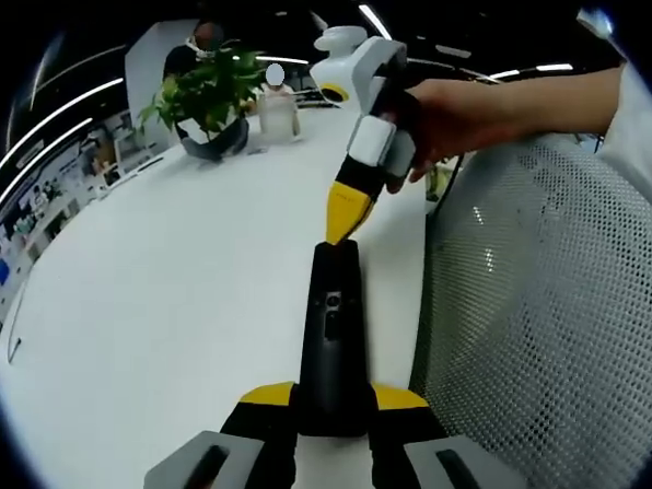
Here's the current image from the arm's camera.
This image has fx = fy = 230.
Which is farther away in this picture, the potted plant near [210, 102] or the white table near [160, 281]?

the potted plant

